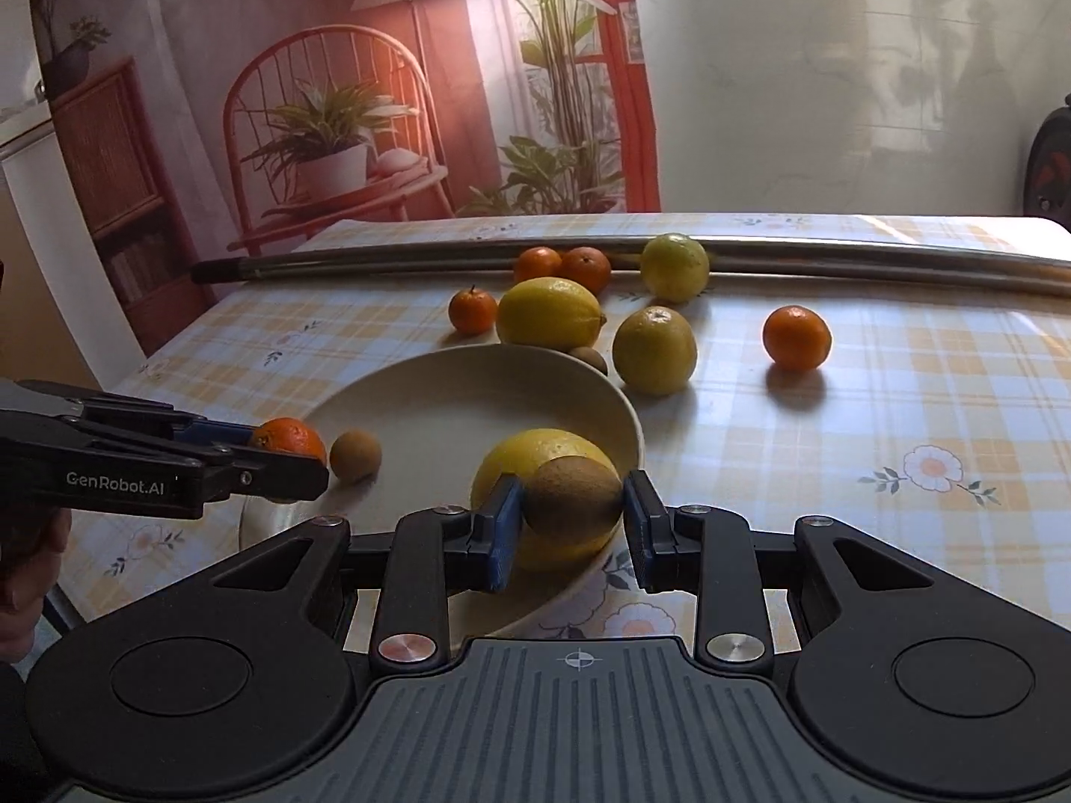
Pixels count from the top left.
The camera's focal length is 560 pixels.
Which 3D move takes the small orange at x=795, y=335 to the lemon at x=546, y=312, stated as camera left/right, up/down and forward/back distances?
[1] 0.14 meters left, 0.01 meters up, 0.03 meters forward
[2] 0.14 meters right, 0.01 meters up, 0.03 meters forward
=> 1
Does the kiwi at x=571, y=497 appear to the left or to the right of the small orange at x=795, y=335 in the frame?
[1] right
[2] left
=> 2
Can you confirm whether the lemon is wider than 0.1 meters?
[1] No
[2] Yes
=> 1
Ignoring horizontal offset, is the kiwi down or up from the lemon in the frame?
[1] down
[2] up
=> 1
compared to the kiwi, is the lemon closer to or farther from the camera?
[1] farther
[2] closer
=> 1
